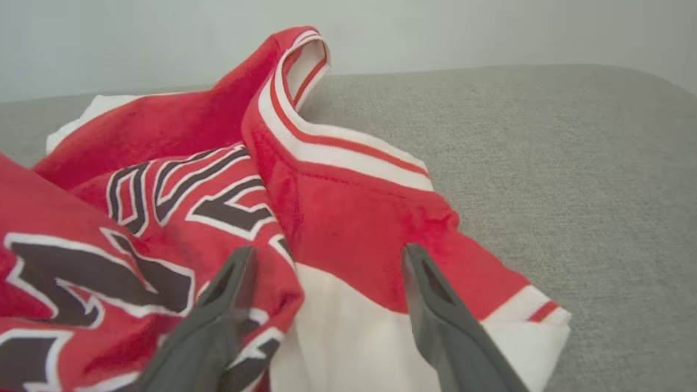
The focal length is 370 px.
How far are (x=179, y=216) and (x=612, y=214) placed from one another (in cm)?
20.0

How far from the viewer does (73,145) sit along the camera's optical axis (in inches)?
7.32

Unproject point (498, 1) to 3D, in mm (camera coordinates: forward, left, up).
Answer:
(448, -174, 223)

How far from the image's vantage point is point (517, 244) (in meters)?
0.16

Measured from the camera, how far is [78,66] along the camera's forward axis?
1.539 ft

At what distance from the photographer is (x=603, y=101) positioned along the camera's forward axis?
0.28 m

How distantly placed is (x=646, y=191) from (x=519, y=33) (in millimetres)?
341

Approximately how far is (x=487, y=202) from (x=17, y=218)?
19.1 centimetres

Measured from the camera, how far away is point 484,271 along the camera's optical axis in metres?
0.14

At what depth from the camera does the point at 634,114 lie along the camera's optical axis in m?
0.26

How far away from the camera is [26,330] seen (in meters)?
0.09

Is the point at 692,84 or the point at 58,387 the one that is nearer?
the point at 58,387

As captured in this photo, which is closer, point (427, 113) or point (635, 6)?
point (427, 113)

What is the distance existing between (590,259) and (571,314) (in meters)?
0.03

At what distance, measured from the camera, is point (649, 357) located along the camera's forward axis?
0.392 ft

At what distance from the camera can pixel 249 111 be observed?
0.644 ft

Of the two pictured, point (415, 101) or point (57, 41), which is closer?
point (415, 101)

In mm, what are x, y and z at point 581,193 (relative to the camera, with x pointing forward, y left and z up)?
(189, -121, 1)

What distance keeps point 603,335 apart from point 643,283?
3.6 centimetres

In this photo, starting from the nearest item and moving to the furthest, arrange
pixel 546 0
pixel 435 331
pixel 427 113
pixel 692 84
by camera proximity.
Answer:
pixel 435 331
pixel 427 113
pixel 546 0
pixel 692 84

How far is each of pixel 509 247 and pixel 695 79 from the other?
552 millimetres

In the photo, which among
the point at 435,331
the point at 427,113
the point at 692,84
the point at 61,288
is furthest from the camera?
the point at 692,84

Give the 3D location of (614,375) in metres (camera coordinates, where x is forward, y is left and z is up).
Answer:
(0.115, -0.092, -0.061)
